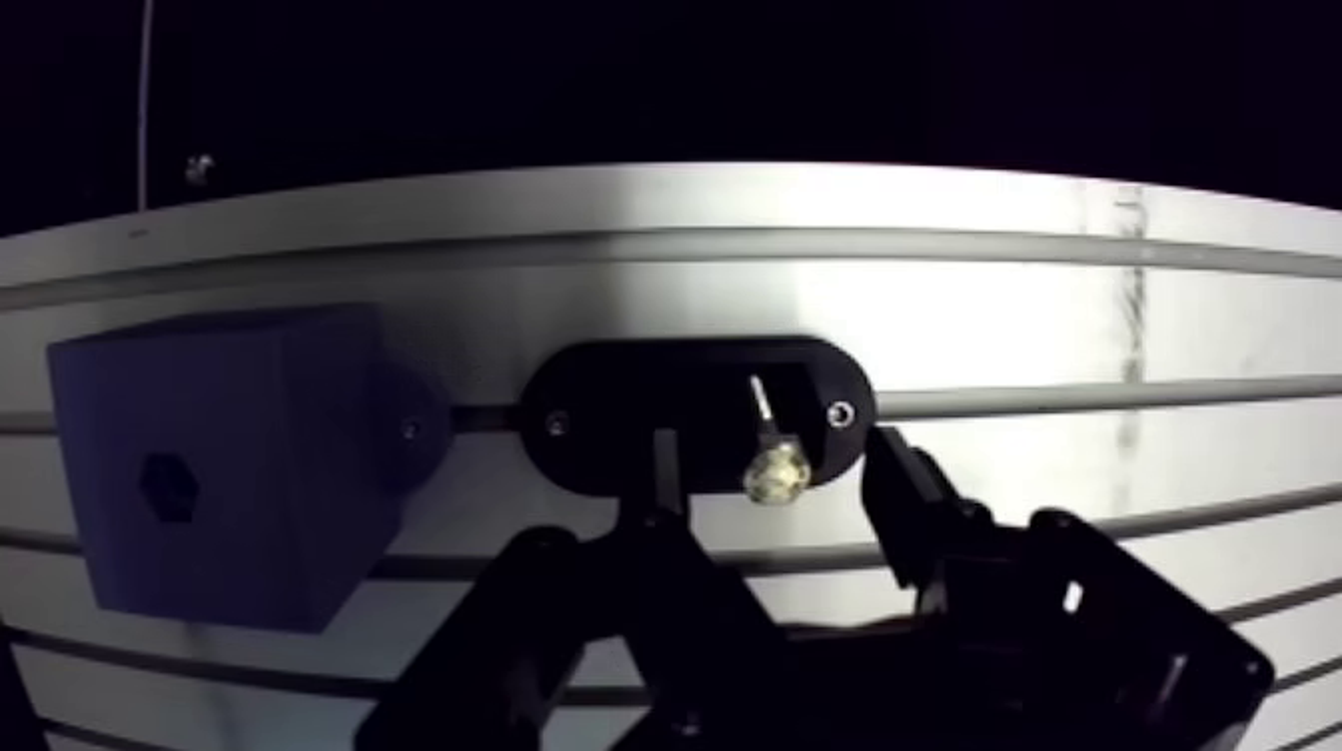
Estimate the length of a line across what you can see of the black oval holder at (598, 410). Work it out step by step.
Real size ≈ 10.6 cm
Opposite edges: (516, 421), (877, 409)
Apparent size = √((877 - 516)² + (421 - 409)²) = 361 px
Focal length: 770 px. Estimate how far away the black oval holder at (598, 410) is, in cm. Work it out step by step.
Depth = focal length × real size / apparent size = 770 × 10.6 / 361 = 22.6 cm
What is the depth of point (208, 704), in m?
0.252
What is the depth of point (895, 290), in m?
0.222
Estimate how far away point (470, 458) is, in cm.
23.2
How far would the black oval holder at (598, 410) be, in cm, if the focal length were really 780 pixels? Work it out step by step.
Depth = focal length × real size / apparent size = 780 × 10.6 / 361 = 22.9 cm
